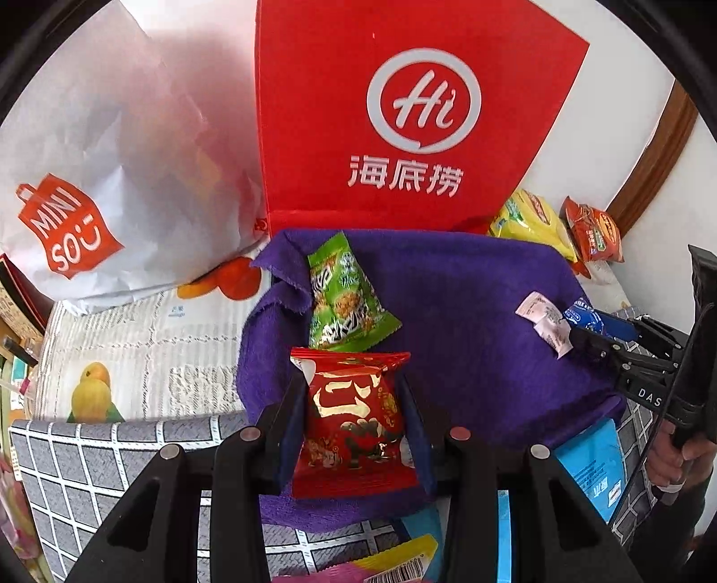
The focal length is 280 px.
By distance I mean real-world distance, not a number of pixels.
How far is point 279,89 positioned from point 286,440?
184mm

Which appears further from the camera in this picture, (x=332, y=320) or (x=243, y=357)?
(x=332, y=320)

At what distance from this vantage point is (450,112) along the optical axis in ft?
0.489

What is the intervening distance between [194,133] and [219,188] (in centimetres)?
5.2

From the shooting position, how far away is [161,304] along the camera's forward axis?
0.204 meters

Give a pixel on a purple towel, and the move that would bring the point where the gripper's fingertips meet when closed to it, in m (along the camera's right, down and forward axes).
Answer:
(471, 323), offset (0.105, -0.024, 0.102)

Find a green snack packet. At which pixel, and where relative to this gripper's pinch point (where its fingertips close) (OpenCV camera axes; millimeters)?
[345,301], offset (-5, -42, 48)

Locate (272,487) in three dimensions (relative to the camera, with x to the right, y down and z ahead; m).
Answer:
(-0.022, 0.048, 0.062)

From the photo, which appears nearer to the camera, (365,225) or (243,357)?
(243,357)

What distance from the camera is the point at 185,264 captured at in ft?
0.642

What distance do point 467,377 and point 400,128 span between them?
19.5 centimetres

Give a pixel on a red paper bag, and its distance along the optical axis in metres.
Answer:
[403, 112], 0.150 metres

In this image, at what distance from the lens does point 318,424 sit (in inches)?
3.77

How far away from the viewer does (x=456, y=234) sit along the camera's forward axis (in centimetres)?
24.7

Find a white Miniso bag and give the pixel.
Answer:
(99,171)

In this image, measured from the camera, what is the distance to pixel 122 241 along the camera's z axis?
0.136m

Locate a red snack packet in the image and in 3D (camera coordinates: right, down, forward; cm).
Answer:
[354, 417], at (0.0, 3.8, 9.6)

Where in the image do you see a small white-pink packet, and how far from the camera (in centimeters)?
(545, 321), 23.2 centimeters

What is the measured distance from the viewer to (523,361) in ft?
0.715

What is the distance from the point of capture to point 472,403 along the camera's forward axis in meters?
0.193

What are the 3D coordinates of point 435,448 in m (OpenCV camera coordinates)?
(0.023, 0.039, 0.070)

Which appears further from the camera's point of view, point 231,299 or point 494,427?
point 231,299

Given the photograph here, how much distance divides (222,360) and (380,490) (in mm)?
151
